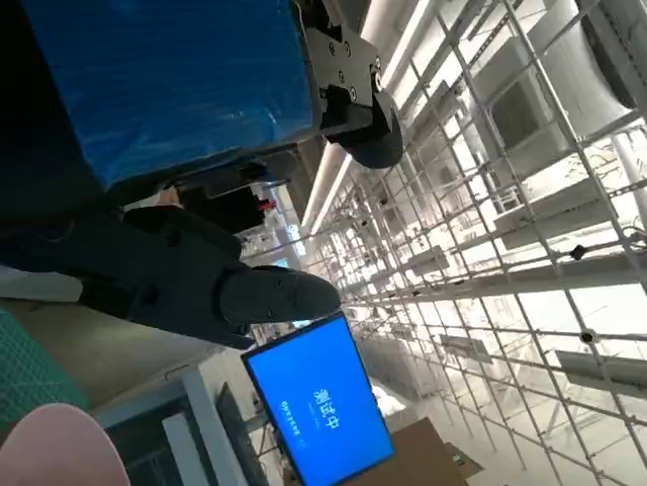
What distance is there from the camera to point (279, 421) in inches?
43.56

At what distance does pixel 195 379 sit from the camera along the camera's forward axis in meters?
0.973

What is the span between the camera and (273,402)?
109.7 cm

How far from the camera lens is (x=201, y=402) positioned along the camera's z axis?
37.99 inches

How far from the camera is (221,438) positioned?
3.142 feet

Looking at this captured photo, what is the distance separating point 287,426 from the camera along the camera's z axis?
43.88 inches
